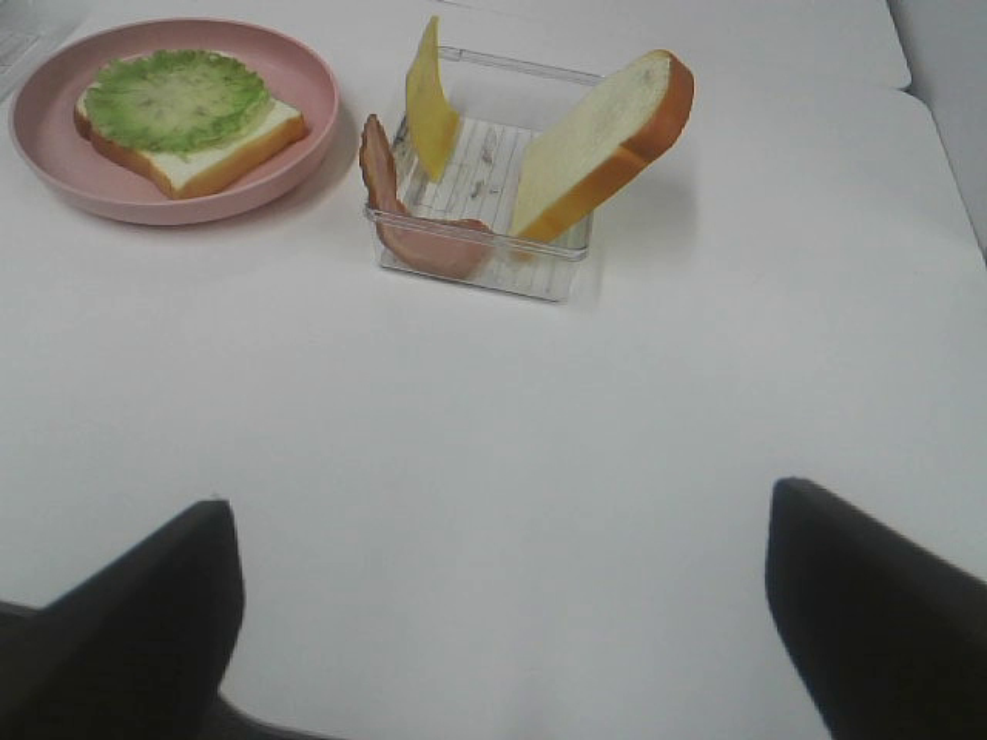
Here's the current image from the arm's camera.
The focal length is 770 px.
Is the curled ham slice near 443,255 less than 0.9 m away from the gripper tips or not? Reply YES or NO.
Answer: YES.
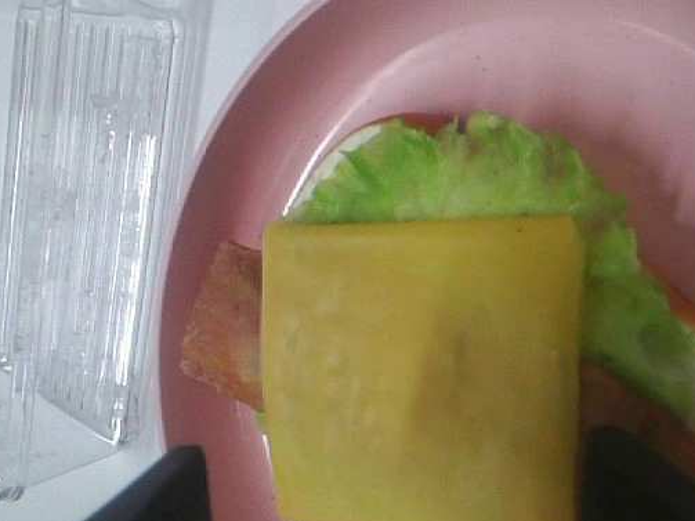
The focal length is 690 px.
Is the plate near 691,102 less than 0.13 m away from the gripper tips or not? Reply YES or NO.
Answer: YES.
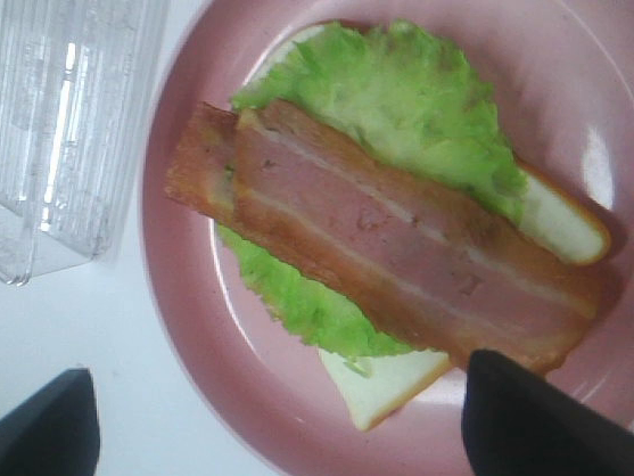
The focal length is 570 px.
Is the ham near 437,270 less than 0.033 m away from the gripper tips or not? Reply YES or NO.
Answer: NO.
